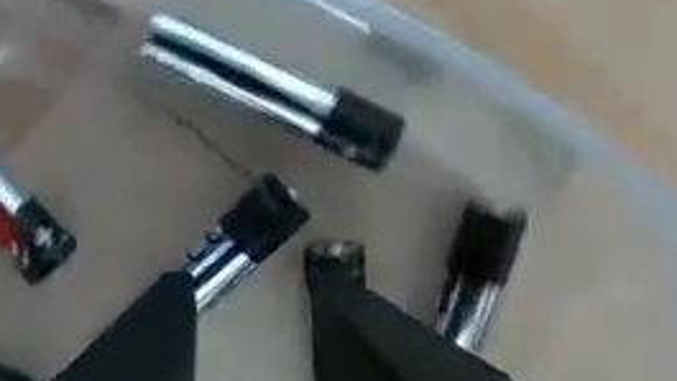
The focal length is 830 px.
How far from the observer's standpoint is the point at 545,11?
139 millimetres

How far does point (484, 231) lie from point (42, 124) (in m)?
0.076

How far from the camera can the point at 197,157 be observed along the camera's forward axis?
0.452 ft

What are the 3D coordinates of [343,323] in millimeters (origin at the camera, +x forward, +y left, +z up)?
(92, 0, -14)

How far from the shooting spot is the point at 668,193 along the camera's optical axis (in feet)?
0.481

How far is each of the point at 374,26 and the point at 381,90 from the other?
10 millimetres

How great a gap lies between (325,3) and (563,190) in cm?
5.0

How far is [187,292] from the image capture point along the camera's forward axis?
3.87 inches

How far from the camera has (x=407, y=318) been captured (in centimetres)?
9.4

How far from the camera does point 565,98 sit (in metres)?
0.142

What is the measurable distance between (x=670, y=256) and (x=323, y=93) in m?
0.064

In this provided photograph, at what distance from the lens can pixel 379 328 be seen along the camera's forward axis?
0.090 metres

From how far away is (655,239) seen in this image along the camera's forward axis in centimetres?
14.8

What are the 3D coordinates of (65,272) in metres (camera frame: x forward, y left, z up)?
(0.140, 0.048, -0.014)

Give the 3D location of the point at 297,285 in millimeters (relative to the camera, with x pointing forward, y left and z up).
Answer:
(145, 7, -16)

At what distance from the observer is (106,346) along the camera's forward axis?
0.263 feet

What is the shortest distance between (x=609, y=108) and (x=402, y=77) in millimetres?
34
